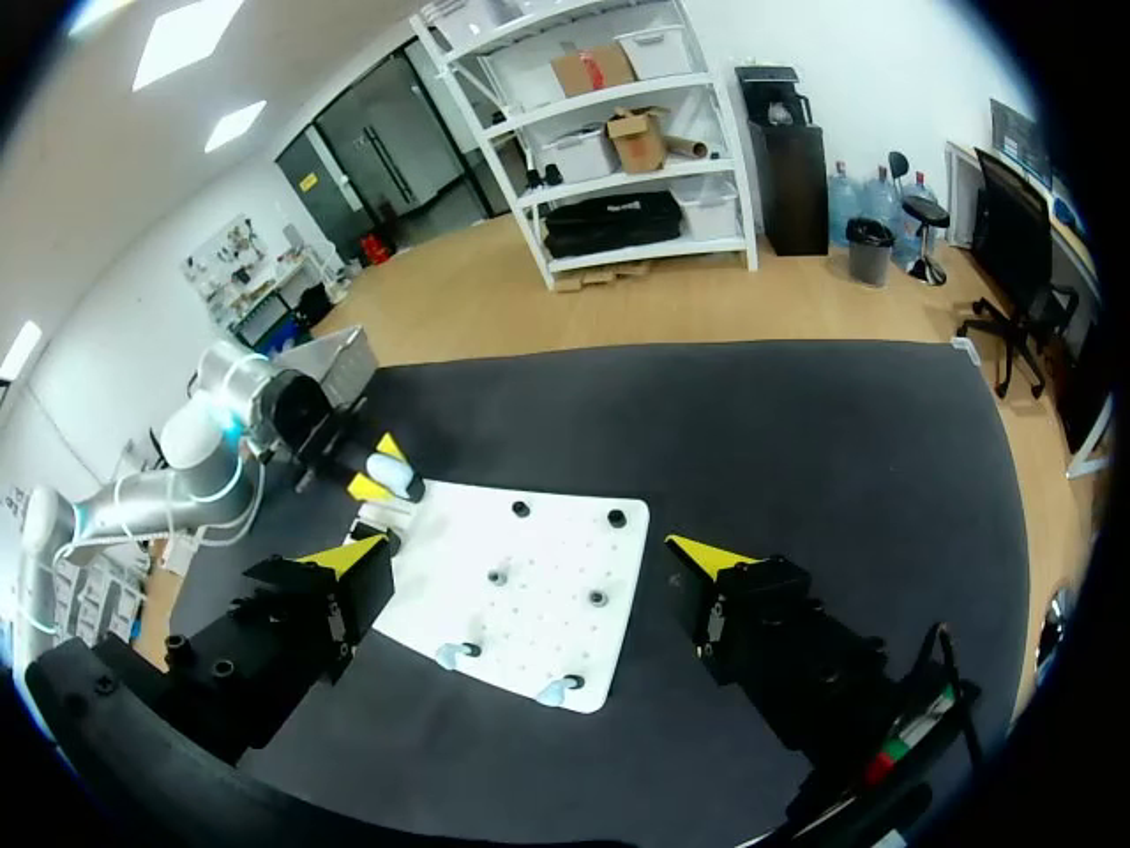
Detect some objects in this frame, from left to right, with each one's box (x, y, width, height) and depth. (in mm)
white pegboard: [374, 481, 276, 233]; 255 mm
white metal shelf: [519, 155, 215, 53]; 1319 mm
white storage bin: [542, 124, 78, 60]; 1403 mm
black bag: [546, 191, 136, 67]; 1773 mm
white metal shelf: [547, 235, 200, 39]; 1662 mm
brown cardboard box: [607, 108, 60, 65]; 1204 mm
white storage bin: [671, 175, 71, 65]; 1483 mm

